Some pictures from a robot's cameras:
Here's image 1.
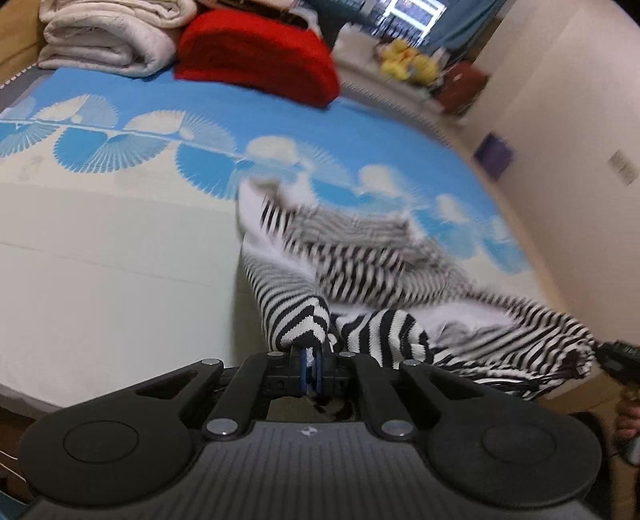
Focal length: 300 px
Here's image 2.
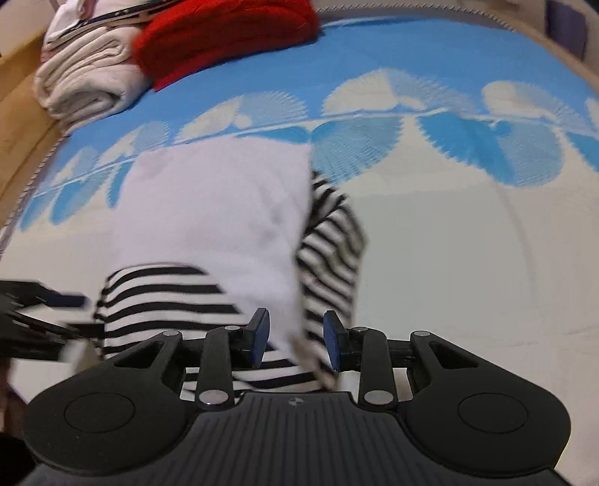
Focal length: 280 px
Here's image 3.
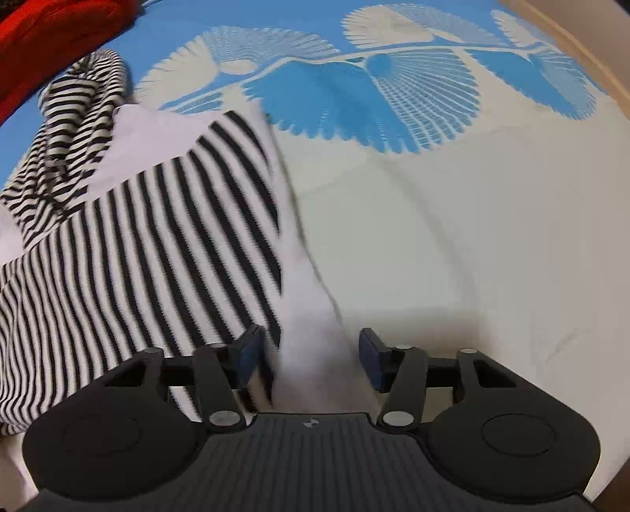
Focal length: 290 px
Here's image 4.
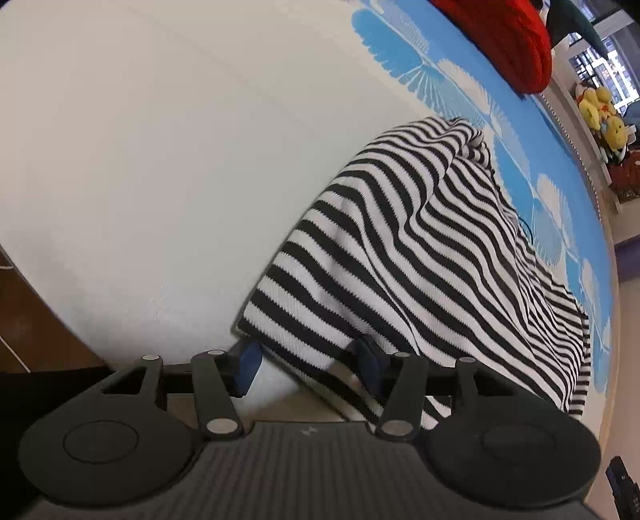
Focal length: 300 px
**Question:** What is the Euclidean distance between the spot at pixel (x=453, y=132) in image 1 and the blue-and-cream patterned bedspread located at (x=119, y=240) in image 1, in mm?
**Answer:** About 1825 millimeters

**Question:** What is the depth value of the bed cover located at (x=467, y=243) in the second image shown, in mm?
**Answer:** About 251 millimeters

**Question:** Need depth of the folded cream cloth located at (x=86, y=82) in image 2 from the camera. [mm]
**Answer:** About 628 millimeters

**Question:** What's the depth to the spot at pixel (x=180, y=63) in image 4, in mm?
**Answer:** About 172 millimeters

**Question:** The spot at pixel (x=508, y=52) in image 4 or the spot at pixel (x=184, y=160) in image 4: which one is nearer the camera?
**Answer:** The spot at pixel (x=184, y=160) in image 4

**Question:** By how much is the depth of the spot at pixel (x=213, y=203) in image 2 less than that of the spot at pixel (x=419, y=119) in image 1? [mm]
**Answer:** 1227 millimeters

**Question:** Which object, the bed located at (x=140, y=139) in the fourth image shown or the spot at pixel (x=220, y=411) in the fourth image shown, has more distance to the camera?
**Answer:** The bed located at (x=140, y=139) in the fourth image shown

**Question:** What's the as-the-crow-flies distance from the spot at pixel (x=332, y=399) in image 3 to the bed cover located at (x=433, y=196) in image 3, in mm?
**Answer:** About 153 millimeters

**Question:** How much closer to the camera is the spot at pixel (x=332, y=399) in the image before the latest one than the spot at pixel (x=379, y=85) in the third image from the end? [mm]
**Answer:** 288 millimeters

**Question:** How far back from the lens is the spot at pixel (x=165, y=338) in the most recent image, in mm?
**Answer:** About 137 millimeters

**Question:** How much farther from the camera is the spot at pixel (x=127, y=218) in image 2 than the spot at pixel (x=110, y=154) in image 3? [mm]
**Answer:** 46 millimeters

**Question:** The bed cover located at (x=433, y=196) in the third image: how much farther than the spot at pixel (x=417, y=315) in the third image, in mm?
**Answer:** About 28 millimeters

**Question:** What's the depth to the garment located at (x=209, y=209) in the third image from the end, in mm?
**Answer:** About 242 millimeters

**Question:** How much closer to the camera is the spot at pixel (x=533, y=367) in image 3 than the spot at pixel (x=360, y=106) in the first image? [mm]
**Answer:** 987 millimeters

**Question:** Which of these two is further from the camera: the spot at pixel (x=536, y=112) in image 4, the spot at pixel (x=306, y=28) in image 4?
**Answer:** The spot at pixel (x=536, y=112) in image 4

